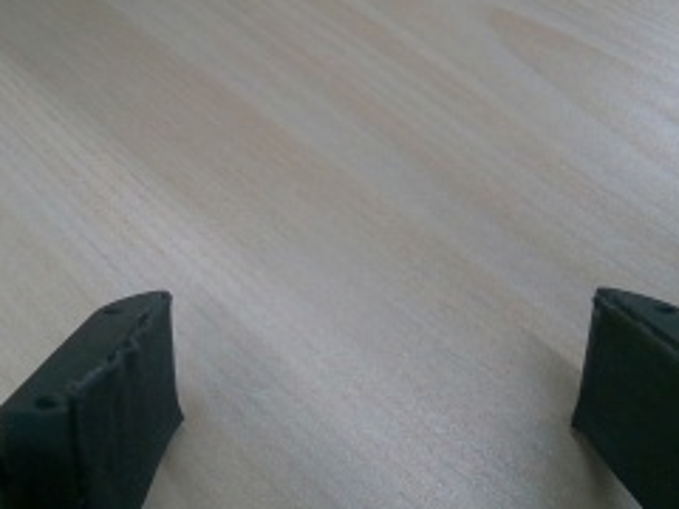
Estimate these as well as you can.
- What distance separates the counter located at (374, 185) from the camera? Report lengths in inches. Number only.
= 5.3
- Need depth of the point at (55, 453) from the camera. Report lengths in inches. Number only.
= 2.4
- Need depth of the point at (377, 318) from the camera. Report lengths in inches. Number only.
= 4.7
